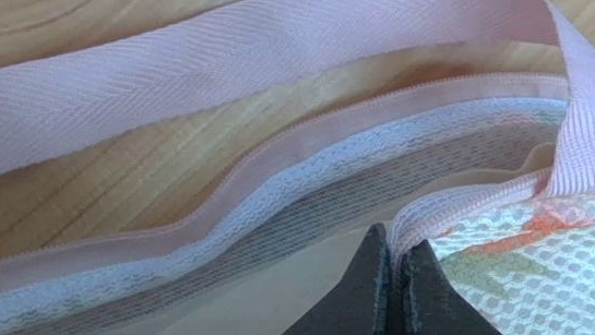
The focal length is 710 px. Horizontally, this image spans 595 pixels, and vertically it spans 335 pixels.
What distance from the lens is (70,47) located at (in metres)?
0.149

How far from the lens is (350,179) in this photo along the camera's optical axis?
0.532 feet

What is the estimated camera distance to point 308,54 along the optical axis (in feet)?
0.543

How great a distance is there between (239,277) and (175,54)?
0.167 feet

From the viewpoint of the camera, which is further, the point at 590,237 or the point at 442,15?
the point at 442,15

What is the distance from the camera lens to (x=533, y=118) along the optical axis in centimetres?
15.7

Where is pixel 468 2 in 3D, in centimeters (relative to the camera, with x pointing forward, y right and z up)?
(17.1, 4.3, 4.1)

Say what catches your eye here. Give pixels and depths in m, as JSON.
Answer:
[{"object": "pink strap", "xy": [183, 60], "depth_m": 0.156}]

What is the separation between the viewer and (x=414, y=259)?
0.120m

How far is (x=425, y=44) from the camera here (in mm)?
174

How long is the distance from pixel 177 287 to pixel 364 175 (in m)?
0.048

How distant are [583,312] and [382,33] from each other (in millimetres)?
80

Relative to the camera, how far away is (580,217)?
149 mm

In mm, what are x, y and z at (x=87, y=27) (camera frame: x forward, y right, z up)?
(150, -41, 28)

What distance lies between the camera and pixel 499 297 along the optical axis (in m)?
0.146

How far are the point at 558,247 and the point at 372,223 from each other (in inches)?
1.64
